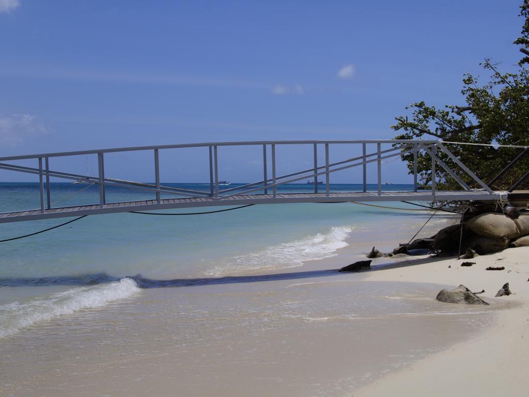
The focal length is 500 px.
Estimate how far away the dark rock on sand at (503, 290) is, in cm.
680.1
